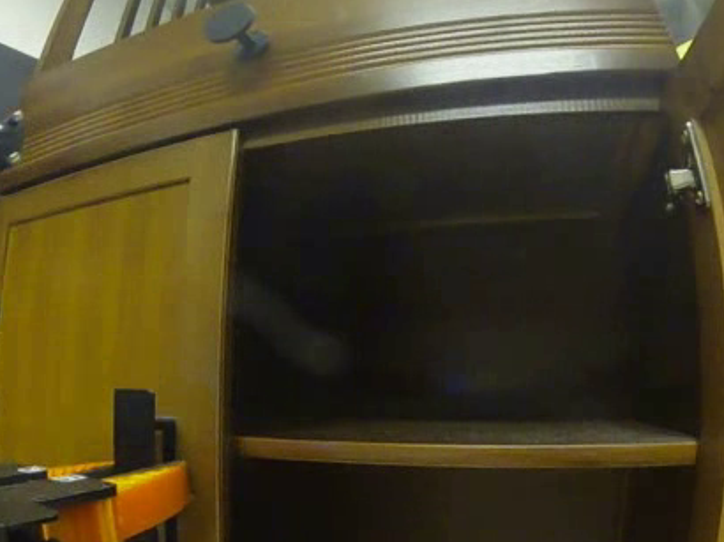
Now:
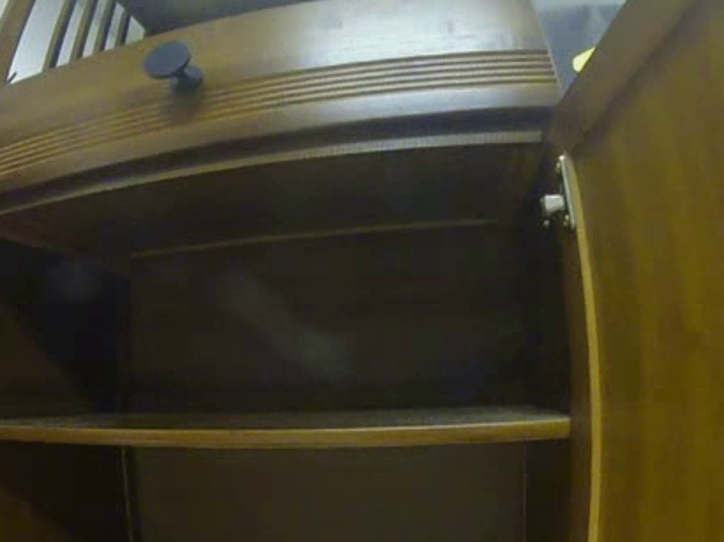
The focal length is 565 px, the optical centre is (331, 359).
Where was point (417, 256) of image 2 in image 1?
[516, 251]
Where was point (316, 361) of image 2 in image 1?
[404, 363]
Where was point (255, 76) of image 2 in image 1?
[327, 40]
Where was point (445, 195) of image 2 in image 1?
[549, 177]
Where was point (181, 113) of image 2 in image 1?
[248, 81]
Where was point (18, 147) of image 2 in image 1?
[79, 122]
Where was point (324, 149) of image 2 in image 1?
[410, 116]
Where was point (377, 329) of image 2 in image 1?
[470, 330]
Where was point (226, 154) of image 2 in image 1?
[300, 123]
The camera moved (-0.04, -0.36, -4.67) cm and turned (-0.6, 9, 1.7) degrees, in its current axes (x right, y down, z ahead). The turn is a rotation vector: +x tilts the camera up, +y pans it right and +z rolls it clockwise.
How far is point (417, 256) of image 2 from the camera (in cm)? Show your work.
In image 1: (516, 251)
Lens distortion: too large to triangulate
Estimated depth: about 53.1 cm
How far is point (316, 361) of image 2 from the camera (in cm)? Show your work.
In image 1: (404, 363)
Lens distortion: small
Without the rotation = (404, 363) rotated by (0.6, -9, -1.7) degrees = (315, 356)
Disparity in y = 356 - 361 = -5 px, too small to triangulate
Estimated depth: about 55.3 cm
